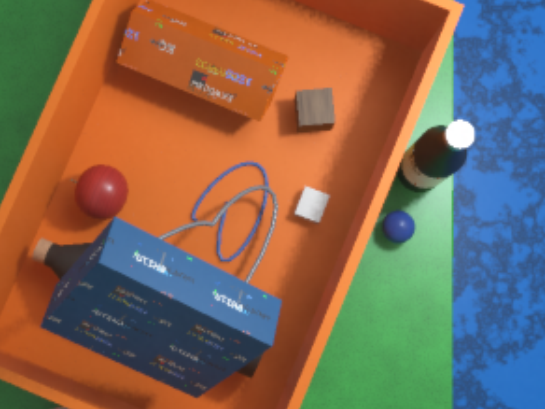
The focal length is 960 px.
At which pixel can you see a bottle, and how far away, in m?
(435,155), 1.111 m

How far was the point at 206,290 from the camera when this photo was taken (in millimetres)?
977

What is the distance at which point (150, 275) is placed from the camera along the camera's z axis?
0.949 metres

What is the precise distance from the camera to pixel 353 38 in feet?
4.260

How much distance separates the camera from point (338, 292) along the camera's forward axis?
3.563 ft

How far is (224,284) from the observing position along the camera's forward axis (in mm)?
993

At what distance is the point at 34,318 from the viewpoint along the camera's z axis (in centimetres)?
123.3

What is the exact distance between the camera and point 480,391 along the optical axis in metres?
2.185

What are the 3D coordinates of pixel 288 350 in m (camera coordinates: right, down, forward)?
(0.020, 0.188, 1.241)

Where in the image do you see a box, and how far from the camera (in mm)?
(161, 310), 973 mm

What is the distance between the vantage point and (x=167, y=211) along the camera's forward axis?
4.128 ft

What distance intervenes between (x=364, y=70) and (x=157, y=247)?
459 mm

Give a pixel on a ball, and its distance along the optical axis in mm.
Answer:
(398, 226), 1227 mm

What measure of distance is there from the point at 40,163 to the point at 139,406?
0.338m

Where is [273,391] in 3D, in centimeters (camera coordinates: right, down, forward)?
(0.1, 24.0, 123.3)
